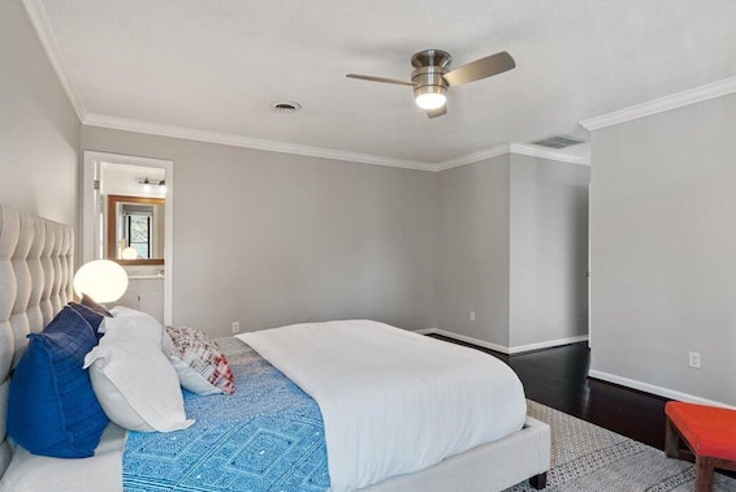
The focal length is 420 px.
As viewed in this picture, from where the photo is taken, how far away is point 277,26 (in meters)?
2.37

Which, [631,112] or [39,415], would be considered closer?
[39,415]

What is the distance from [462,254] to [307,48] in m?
3.56

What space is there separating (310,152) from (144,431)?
12.8 ft

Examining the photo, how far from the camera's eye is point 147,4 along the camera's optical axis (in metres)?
2.19

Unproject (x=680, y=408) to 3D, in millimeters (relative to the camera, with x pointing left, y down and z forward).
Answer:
(-1793, 927, 2350)

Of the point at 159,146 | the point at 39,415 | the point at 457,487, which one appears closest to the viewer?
the point at 39,415

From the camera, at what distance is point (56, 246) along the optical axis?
2336 mm

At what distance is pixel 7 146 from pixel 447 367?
220cm

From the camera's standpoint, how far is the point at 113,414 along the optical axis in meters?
1.52

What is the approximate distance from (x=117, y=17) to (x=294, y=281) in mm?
3109

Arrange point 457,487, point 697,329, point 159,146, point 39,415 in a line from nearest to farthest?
point 39,415 < point 457,487 < point 697,329 < point 159,146

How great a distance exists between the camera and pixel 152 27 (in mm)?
2407

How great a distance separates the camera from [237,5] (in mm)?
2187

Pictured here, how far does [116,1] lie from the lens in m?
2.18

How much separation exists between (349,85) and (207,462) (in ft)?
8.56

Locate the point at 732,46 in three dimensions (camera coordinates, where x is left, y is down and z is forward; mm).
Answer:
(-2208, -1208, 2473)

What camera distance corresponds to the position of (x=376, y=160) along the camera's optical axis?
547 cm

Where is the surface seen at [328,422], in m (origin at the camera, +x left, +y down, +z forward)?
(0.15, 0.69, 1.67)

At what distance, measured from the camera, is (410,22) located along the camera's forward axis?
2293 mm

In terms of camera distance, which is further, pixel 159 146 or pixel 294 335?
pixel 159 146

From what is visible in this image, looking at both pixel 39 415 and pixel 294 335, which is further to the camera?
pixel 294 335

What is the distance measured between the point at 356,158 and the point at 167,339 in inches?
147
